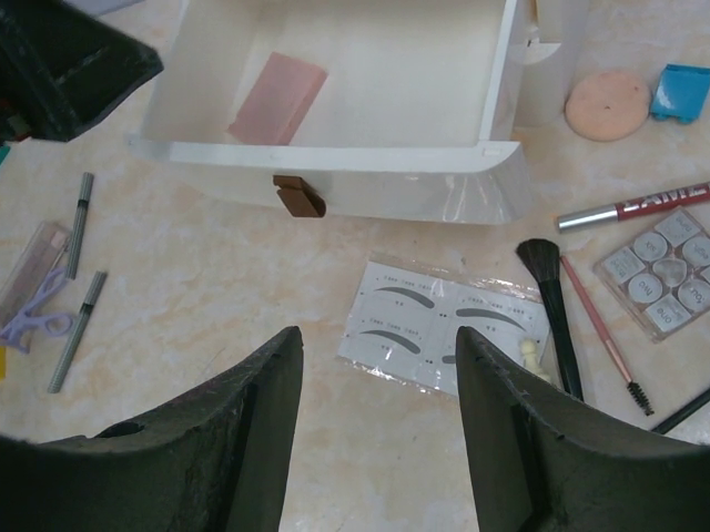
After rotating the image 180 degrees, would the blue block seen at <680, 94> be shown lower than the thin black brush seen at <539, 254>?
yes
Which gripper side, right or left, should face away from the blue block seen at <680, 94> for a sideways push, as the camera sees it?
left
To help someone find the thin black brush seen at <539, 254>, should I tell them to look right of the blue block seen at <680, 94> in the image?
no
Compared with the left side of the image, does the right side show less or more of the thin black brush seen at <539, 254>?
more
